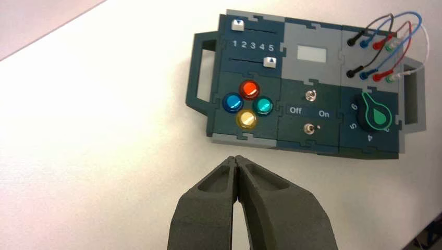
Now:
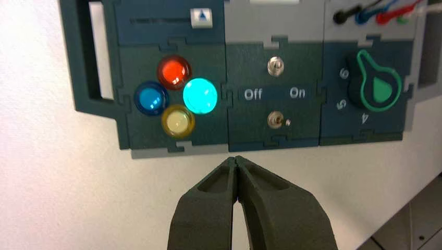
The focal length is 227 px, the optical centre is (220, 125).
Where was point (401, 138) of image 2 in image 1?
[397, 158]
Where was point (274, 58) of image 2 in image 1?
[309, 90]
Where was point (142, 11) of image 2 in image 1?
[236, 55]
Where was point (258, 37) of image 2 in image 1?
[301, 78]
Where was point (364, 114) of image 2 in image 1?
[369, 135]
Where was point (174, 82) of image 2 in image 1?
[248, 95]
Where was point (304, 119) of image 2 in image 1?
[328, 132]
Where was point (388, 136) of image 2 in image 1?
[387, 154]
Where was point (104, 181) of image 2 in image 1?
[171, 169]
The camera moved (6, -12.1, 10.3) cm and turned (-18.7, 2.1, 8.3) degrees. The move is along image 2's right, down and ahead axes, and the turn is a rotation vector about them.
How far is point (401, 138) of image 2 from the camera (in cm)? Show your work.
Match in image 1: (397, 158)
Lens distortion: small
Corrected for the turn = (397, 158) rotated by (18.7, -2.1, -8.3) degrees = (386, 58)
Disparity in y = 58 − 138 = -80 px
Pixels from centre = 58 − 125 = -67 px
Depth = (focal length × move down − pixels from centre × move ahead) ÷ disparity = (227 × (-12.1) − (-67) × 10.3) ÷ (-80) = (-2746.7 − (-690.1)) ÷ (-80) = -2056.6 ÷ (-80) = 25.7 cm
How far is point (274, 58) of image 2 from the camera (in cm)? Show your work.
Match in image 1: (309, 90)
Lens distortion: small
Corrected for the turn = (309, 90) rotated by (18.7, -2.1, -8.3) degrees = (297, -6)
Disparity in y = -6 − 58 = -64 px
Pixels from centre = -6 − 125 = -131 px
Depth = (focal length × move down − pixels from centre × move ahead) ÷ disparity = (227 × (-12.1) − (-131) × 10.3) ÷ (-64) = (-2746.7 − (-1349.3)) ÷ (-64) = -1397.4 ÷ (-64) = 21.8 cm
